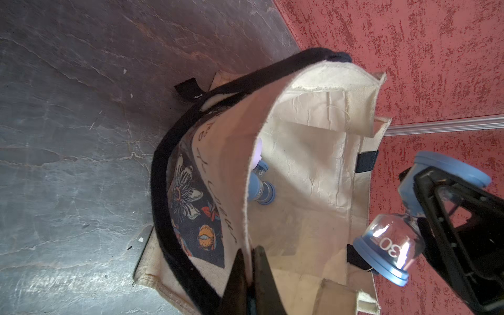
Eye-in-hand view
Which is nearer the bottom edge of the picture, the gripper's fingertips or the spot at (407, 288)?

the spot at (407, 288)

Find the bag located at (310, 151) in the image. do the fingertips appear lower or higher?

lower

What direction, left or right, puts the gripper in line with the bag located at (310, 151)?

right

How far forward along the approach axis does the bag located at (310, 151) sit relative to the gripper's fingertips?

0.263 meters

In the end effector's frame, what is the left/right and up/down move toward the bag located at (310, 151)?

0.125 meters right; 0.067 meters down

